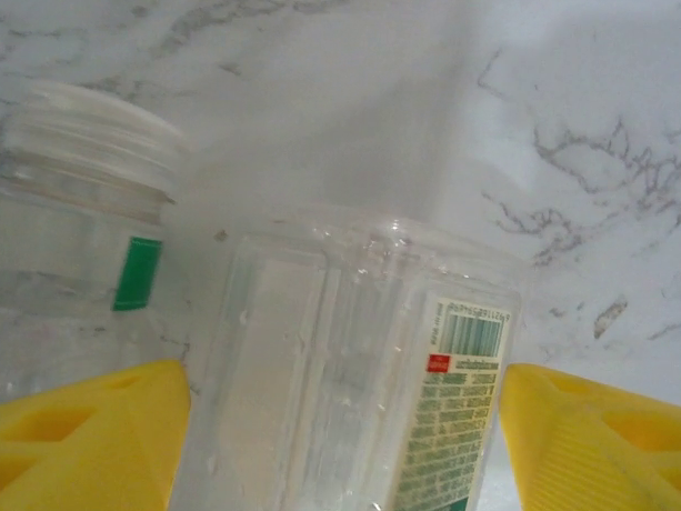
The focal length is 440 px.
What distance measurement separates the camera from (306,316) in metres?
0.118

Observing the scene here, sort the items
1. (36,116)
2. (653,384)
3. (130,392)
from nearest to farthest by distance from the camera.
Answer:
1. (130,392)
2. (36,116)
3. (653,384)

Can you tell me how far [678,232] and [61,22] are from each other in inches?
8.43

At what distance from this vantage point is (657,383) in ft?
0.454

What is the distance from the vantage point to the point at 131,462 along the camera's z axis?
2.88 inches

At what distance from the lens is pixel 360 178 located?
0.140 m

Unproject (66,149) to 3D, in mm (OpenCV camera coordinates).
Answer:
(-62, -24, 97)

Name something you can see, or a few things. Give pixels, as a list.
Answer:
- clear plastic bottle (351, 374)

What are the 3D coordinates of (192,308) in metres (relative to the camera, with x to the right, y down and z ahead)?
(-0.048, 0.017, 0.140)

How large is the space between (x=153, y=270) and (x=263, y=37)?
8.4 centimetres

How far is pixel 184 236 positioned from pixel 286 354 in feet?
0.173

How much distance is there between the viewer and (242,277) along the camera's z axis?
5.52 inches

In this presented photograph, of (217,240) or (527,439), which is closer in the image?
(527,439)

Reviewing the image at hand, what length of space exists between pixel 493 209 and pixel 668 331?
0.068 meters

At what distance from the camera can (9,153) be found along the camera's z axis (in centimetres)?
9.9

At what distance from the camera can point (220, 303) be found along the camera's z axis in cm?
14.0

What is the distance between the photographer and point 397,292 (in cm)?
11.0

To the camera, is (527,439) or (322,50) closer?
(527,439)
